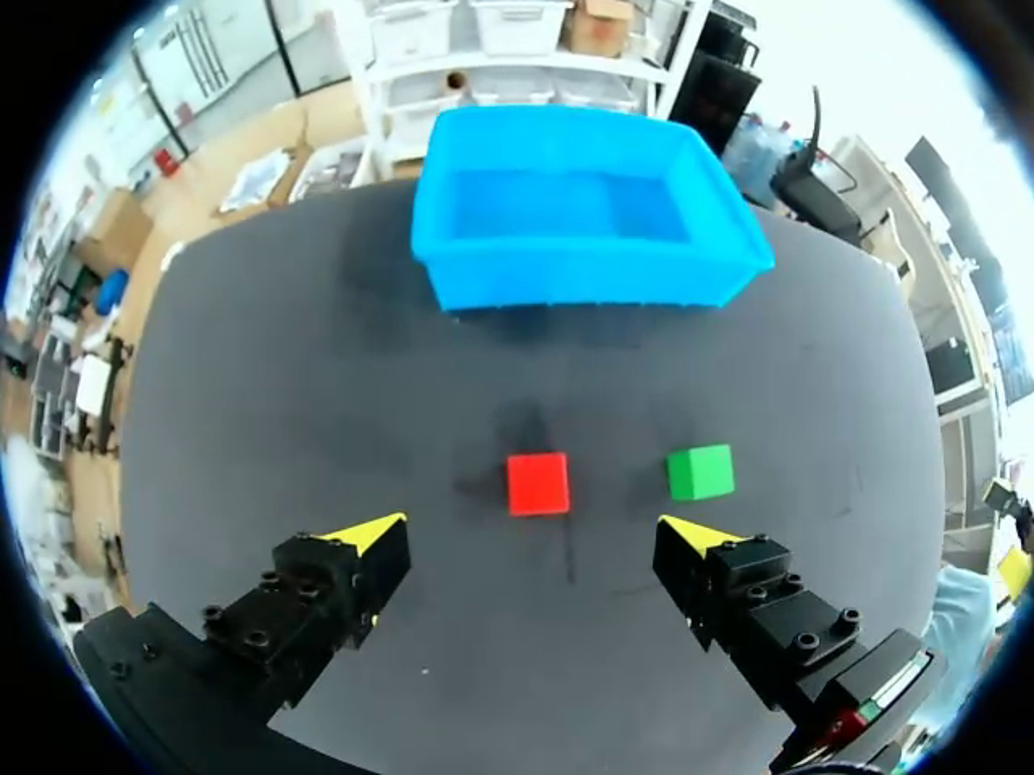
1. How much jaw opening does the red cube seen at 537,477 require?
1.1 inches
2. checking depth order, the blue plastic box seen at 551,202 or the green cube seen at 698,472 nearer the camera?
the green cube
